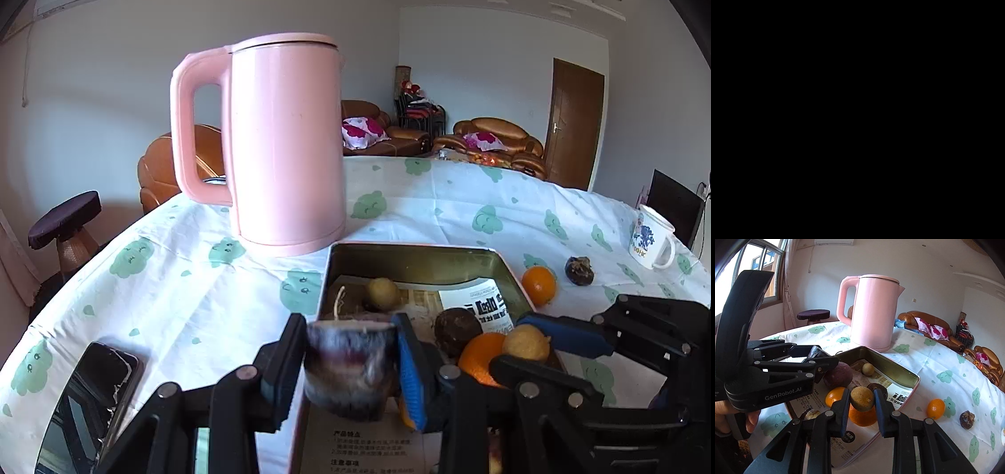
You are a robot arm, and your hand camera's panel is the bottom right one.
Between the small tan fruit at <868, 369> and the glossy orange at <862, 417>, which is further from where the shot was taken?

The small tan fruit

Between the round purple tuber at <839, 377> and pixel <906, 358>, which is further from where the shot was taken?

Pixel <906, 358>

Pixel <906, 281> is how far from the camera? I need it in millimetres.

1974 mm

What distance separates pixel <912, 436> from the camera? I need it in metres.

0.051 m

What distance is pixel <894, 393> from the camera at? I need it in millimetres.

202 mm

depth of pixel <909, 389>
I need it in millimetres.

204 mm

